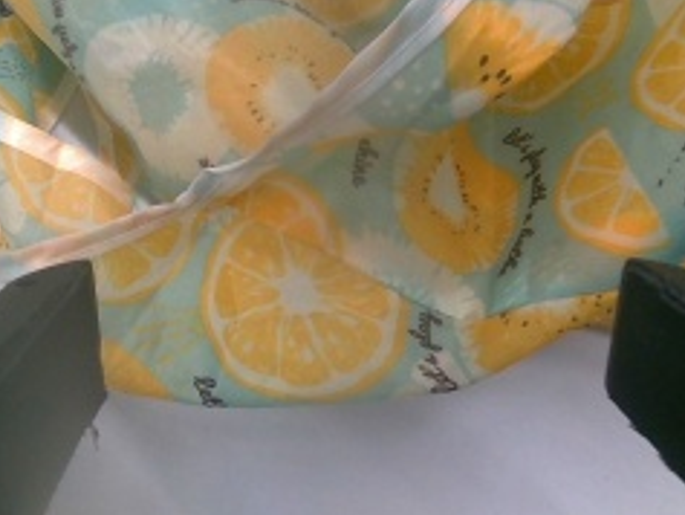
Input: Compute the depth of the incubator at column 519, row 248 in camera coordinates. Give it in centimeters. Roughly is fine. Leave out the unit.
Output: Can't see any incubator
